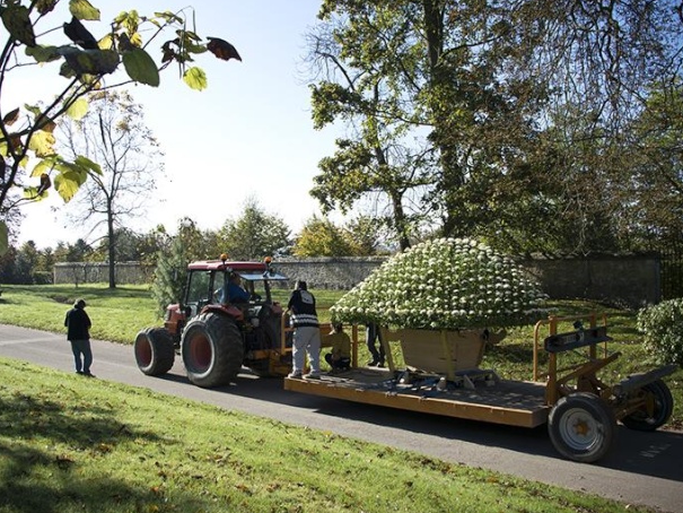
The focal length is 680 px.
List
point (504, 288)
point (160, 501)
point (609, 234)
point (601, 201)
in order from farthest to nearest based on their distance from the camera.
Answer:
point (609, 234) → point (601, 201) → point (504, 288) → point (160, 501)

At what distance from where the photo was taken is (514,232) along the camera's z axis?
22.3 metres

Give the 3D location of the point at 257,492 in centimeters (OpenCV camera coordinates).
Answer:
(-67, 190, 550)

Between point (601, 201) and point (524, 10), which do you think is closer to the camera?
point (524, 10)

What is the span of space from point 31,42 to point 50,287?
46.2 meters

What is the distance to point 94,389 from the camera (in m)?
9.99

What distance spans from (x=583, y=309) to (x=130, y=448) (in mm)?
15182

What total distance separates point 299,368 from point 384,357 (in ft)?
10.4

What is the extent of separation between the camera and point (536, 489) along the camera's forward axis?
6691 mm

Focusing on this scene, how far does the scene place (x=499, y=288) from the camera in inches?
371

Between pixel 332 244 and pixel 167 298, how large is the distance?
1938cm

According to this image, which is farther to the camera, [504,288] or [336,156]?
[336,156]

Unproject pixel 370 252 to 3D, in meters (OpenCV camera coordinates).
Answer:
(1.85, -0.25, 43.36)

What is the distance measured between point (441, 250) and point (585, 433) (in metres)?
3.41

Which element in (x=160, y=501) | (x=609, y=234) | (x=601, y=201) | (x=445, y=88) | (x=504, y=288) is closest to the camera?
(x=160, y=501)

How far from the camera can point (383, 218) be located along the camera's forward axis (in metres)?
21.5

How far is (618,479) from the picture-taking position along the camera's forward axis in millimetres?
7390

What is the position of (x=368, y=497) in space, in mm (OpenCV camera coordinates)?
(225, 2018, 5745)

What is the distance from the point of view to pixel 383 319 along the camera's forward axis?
999 centimetres

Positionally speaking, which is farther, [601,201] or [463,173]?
[463,173]

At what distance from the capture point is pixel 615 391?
334 inches

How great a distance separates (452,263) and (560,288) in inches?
505

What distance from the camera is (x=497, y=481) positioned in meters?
6.93
